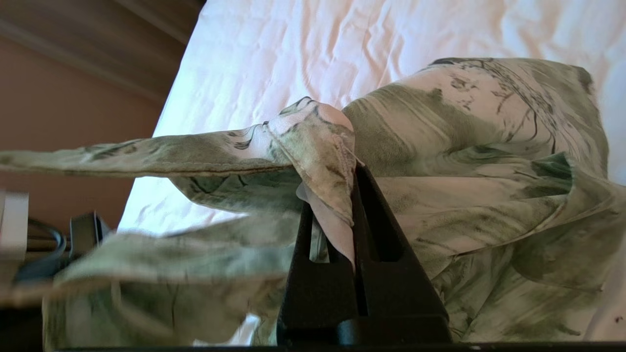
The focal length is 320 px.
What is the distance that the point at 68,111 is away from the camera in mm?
1241

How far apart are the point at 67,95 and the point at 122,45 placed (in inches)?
11.69

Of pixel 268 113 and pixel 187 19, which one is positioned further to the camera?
pixel 187 19

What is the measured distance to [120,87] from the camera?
1352mm

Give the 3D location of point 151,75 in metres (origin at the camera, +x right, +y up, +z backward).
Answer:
(-0.755, 0.471, -1.432)

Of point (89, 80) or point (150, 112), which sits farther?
point (150, 112)

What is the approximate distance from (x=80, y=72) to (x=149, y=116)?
1.050ft

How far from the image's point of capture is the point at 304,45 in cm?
60.4

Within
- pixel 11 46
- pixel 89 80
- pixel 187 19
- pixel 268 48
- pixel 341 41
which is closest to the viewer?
pixel 341 41

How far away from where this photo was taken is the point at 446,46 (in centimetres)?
46.0

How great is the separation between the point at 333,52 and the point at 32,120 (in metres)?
1.252

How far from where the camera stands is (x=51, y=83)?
1.172 meters

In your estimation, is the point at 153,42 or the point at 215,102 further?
the point at 153,42

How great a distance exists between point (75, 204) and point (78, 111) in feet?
1.384

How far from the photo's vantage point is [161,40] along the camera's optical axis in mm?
1415

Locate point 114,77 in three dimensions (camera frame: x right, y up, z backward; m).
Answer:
(-0.857, 0.424, -1.325)

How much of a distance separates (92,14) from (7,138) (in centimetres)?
55.6

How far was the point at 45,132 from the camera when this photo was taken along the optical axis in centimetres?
120.8

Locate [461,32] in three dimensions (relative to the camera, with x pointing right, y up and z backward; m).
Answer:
(0.210, 0.210, -0.451)

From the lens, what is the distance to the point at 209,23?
792 millimetres

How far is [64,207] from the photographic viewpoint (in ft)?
4.452

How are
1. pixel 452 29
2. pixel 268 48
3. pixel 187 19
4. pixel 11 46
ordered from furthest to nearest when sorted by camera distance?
pixel 187 19 → pixel 11 46 → pixel 268 48 → pixel 452 29
